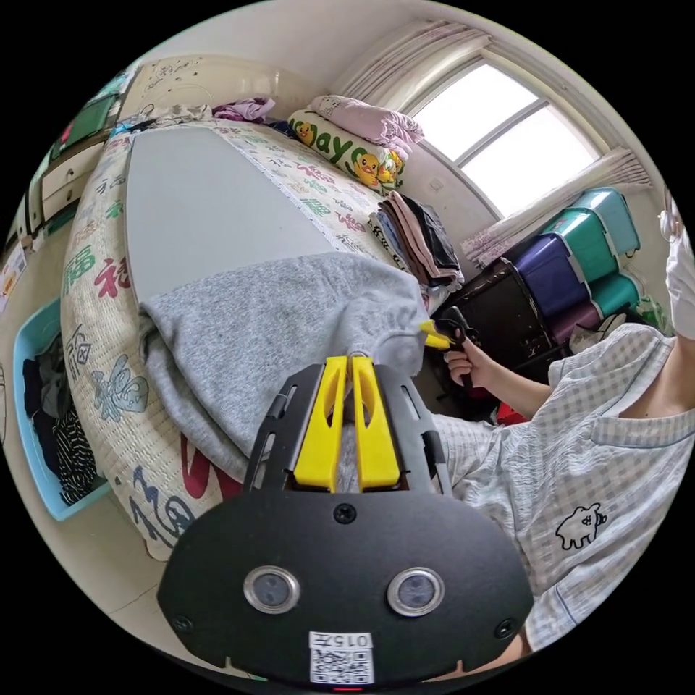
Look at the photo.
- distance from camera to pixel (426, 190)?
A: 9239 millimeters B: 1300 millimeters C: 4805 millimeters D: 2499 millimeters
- B: 1300 millimeters
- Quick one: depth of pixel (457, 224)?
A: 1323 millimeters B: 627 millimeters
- A: 1323 millimeters
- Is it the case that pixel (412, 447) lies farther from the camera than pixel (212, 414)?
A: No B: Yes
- A: No
